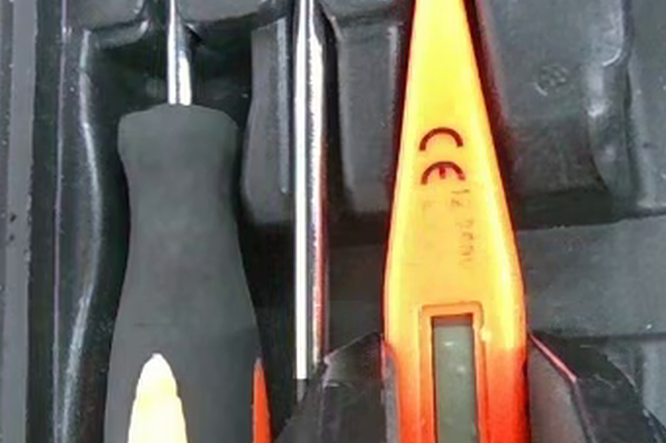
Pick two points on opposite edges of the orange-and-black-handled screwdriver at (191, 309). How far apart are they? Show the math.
Actual size ≈ 2.0 cm
Endpoints: (117, 306), (255, 313)
Size in pixels = √((255 − 117)² + (313 − 306)²) = 138 px
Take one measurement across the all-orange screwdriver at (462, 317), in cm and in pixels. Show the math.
Actual size ≈ 1.7 cm
Endpoints: (386, 320), (525, 316)
Size in pixels = √((525 − 386)² + (320 − 316)²) = 139 px
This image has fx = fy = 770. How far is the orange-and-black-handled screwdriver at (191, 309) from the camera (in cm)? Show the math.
Distance = focal length × actual size ÷ size in pixels = 770 × 2.0 ÷ 138 = 11.2 cm
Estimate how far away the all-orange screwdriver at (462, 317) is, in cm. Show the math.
Distance = focal length × actual size ÷ size in pixels = 770 × 1.7 ÷ 139 = 9.4 cm
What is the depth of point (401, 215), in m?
0.097
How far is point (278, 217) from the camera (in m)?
0.112
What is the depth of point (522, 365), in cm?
9.1
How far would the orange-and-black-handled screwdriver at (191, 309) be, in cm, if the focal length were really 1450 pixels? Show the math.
Distance = focal length × actual size ÷ size in pixels = 1450 × 2.0 ÷ 138 = 21.0 cm
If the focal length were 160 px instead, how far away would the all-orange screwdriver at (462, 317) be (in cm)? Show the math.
Distance = focal length × actual size ÷ size in pixels = 160 × 1.7 ÷ 139 = 2.0 cm
